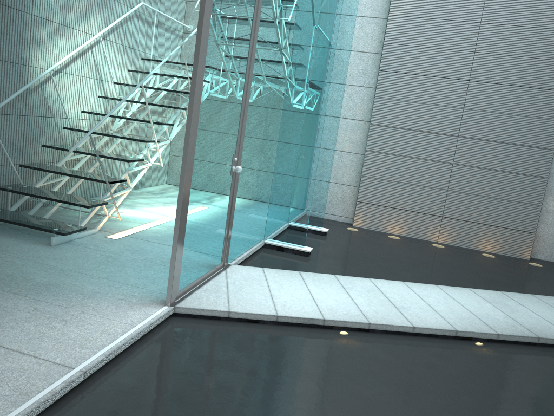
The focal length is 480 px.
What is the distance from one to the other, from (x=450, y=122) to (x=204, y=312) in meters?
3.93

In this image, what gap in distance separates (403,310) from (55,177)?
3.30m

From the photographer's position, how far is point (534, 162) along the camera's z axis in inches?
206

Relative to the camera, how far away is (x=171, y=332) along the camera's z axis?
7.94 ft

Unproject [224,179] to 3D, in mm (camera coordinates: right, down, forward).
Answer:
(-338, -79, 3068)

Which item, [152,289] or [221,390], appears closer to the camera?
[221,390]

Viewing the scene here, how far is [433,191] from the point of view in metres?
5.53

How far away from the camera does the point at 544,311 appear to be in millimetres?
3430

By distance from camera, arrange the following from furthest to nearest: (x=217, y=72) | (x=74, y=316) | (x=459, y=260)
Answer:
(x=459, y=260)
(x=217, y=72)
(x=74, y=316)

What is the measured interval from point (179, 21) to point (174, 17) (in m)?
0.15

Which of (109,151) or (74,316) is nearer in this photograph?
(74,316)

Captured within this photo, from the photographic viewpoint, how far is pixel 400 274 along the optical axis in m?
4.05

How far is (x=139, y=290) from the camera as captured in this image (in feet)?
8.99

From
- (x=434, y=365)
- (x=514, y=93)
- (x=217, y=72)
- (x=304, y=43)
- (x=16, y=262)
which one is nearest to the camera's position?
(x=434, y=365)

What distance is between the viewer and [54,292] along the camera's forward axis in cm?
255

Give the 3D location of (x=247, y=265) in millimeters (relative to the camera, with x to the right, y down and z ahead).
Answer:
(-227, 568, 3696)

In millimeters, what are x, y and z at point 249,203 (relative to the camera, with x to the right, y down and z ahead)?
(-211, 97, 3696)

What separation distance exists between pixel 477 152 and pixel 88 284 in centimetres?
435

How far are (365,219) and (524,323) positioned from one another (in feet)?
9.00

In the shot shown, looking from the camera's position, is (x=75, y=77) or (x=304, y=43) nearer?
(x=304, y=43)

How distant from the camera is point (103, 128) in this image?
500 centimetres

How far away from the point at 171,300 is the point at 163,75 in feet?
10.0

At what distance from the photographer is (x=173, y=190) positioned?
613 cm
